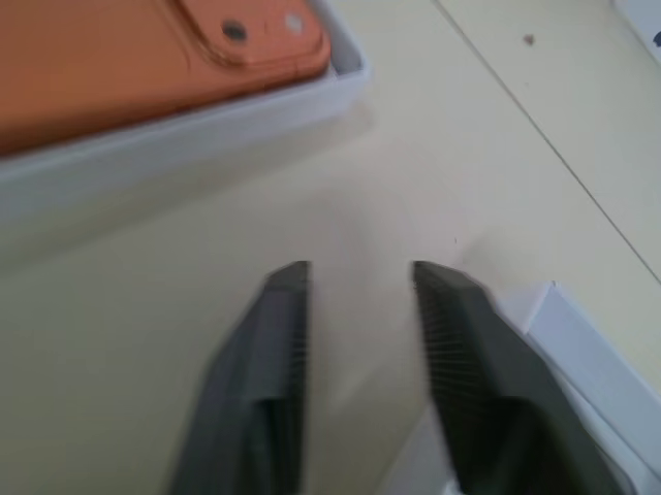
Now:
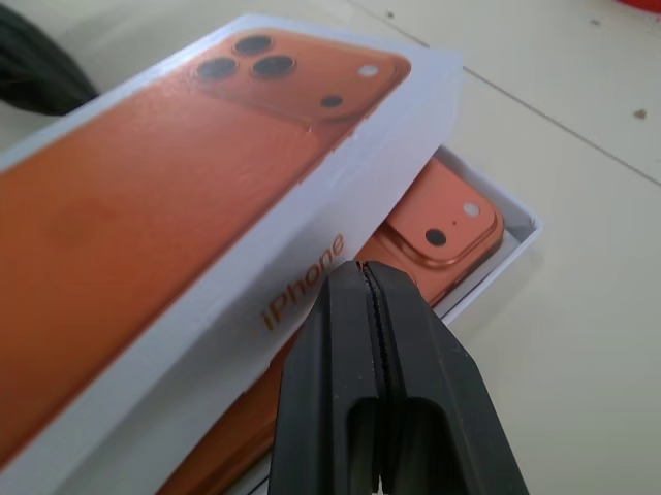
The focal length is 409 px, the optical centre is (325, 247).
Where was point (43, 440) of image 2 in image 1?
out of view
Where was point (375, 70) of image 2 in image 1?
out of view
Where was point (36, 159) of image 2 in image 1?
out of view
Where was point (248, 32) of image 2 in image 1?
out of view
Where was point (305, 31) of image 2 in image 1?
out of view
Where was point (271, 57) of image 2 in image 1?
out of view
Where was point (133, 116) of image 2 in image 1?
out of view
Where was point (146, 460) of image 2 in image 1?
out of view
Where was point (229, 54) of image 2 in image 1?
out of view
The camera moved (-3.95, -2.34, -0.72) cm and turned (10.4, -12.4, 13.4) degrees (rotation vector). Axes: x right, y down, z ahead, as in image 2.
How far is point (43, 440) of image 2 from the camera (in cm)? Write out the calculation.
In image 1: out of view, so can't triangulate
Depth ≈ 6.6 cm
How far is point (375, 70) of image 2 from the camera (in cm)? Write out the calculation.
In image 1: out of view, so can't triangulate
Depth ≈ 12.1 cm
